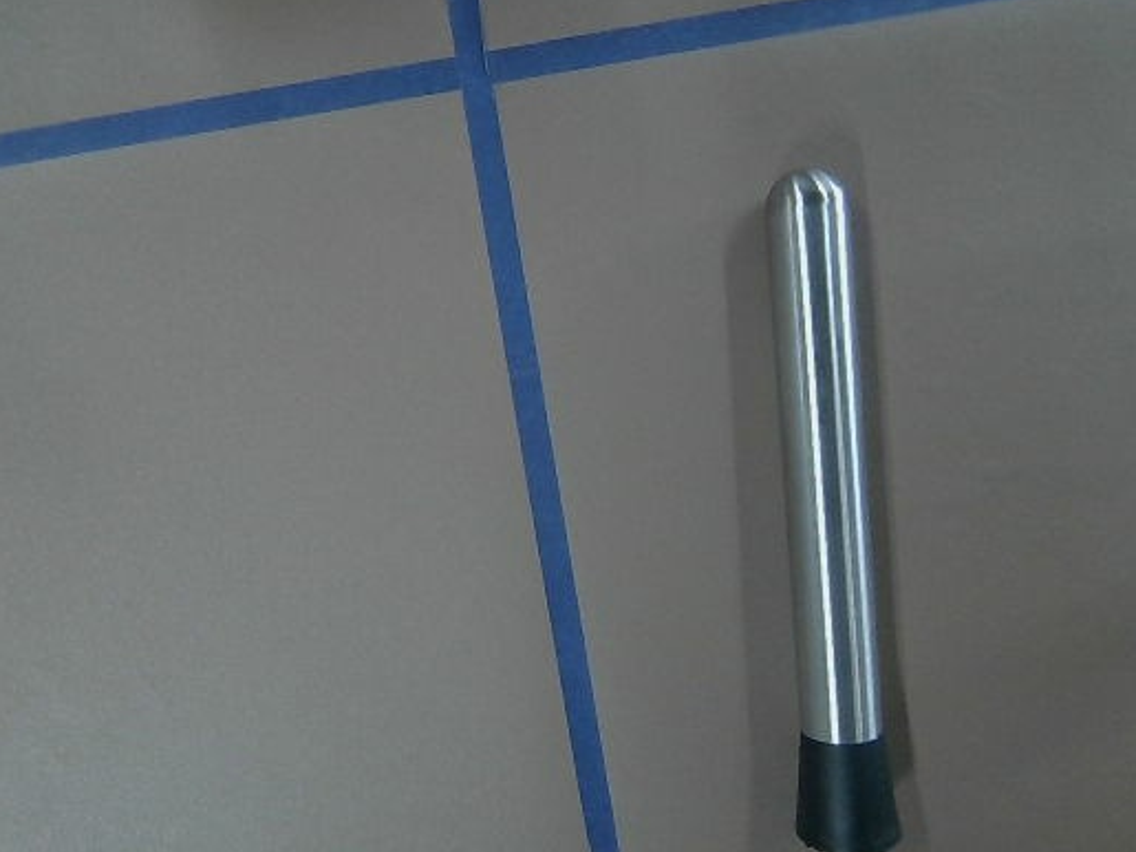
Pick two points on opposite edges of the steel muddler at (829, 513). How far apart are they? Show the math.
True size ≈ 2.5 cm
Edges: (791, 516), (872, 510)
Apparent size = √((872 - 791)² + (516 - 510)²) = 81 px
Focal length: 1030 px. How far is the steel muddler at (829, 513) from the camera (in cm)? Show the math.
Depth = focal length · true size / apparent size = 1030 · 2.5 / 81 = 31.8 cm
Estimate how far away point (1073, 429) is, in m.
0.330
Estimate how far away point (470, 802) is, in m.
0.340
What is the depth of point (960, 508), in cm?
33.2
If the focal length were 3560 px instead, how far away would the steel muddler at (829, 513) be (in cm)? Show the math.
Depth = focal length · true size / apparent size = 3560 · 2.5 / 81 = 109.9 cm
